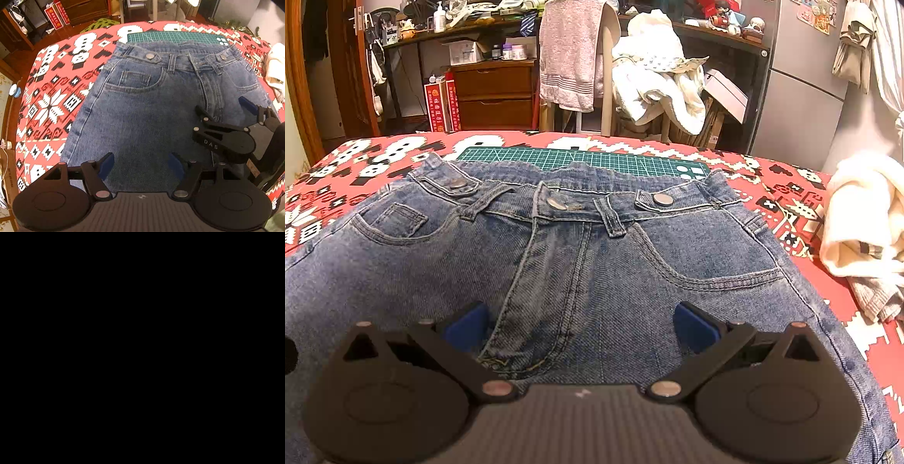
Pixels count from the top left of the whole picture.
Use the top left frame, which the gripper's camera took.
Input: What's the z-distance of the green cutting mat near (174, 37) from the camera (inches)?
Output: 11.3 inches.
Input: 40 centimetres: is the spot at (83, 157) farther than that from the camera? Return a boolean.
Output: false
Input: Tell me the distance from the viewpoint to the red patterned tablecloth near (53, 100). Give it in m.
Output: I'd say 0.252 metres.
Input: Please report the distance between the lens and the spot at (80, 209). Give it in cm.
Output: 4.5 centimetres.
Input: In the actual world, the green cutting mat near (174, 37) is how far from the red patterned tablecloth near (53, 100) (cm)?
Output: roughly 33.7 centimetres
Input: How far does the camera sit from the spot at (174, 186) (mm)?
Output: Roughly 193 millimetres.
